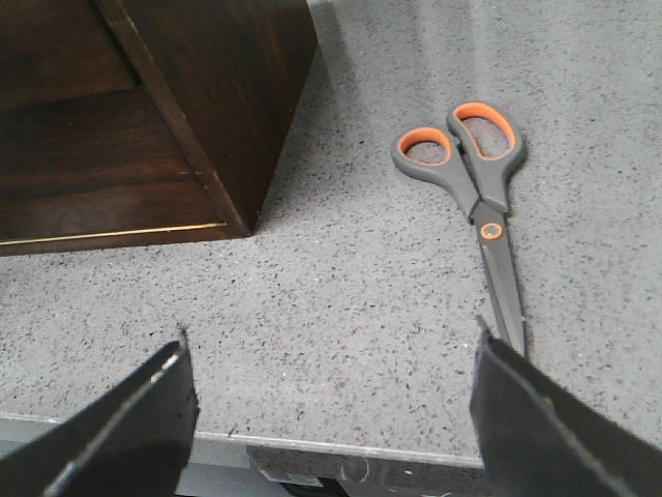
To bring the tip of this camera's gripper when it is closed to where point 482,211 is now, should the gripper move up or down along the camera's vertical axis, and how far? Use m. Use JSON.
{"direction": "up", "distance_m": 0.046}

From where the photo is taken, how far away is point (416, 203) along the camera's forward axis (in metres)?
0.31

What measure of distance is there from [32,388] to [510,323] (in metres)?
0.27

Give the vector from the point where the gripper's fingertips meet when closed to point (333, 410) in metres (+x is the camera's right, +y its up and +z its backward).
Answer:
(-0.001, -0.048, -0.116)

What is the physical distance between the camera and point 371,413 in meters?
0.23

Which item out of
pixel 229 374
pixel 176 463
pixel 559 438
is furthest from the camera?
pixel 229 374

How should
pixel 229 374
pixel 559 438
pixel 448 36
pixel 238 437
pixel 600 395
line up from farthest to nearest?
pixel 448 36 → pixel 229 374 → pixel 238 437 → pixel 600 395 → pixel 559 438

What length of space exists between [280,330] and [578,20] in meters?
0.33

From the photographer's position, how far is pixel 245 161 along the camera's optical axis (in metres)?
0.33

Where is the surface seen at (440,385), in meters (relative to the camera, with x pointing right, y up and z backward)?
(0.047, -0.066, -0.228)

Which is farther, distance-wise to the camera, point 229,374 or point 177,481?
point 229,374

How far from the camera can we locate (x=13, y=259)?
15.14 inches

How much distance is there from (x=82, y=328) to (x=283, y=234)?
0.446 ft

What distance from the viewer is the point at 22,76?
25.6 centimetres

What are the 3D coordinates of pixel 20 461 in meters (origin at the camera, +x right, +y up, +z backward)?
(-0.043, -0.030, -0.069)

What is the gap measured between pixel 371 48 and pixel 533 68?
0.15 m

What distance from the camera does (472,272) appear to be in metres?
0.26

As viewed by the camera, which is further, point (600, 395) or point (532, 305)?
point (532, 305)

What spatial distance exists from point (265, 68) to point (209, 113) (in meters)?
0.09

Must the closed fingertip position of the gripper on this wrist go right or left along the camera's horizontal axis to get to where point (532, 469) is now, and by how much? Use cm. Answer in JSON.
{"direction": "right", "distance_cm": 3.3}

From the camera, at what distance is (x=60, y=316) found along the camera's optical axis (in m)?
0.33

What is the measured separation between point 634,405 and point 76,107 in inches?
11.56

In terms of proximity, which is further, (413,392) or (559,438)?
(413,392)

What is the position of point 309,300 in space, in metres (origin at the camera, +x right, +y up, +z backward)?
(-0.014, -0.035, -0.281)

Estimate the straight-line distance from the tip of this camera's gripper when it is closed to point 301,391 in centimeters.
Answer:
13.6

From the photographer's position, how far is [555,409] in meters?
0.08

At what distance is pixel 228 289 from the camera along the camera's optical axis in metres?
0.30
